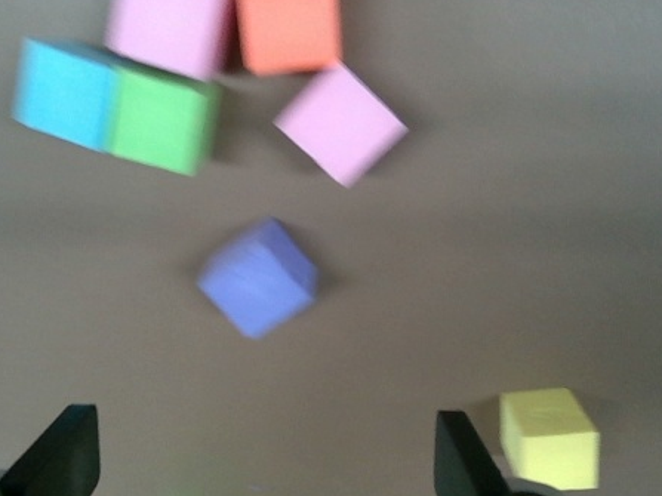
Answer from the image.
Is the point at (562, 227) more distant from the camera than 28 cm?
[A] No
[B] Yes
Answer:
B
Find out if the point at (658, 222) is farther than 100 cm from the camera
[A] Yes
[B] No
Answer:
B
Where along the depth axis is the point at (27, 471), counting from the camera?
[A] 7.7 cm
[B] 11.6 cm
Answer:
B
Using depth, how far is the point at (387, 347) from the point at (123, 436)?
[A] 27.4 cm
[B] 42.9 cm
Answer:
A
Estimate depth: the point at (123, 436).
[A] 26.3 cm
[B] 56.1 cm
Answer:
B
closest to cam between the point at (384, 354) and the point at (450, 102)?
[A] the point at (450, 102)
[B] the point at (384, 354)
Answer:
A
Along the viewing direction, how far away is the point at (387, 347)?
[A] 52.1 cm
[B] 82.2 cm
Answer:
A
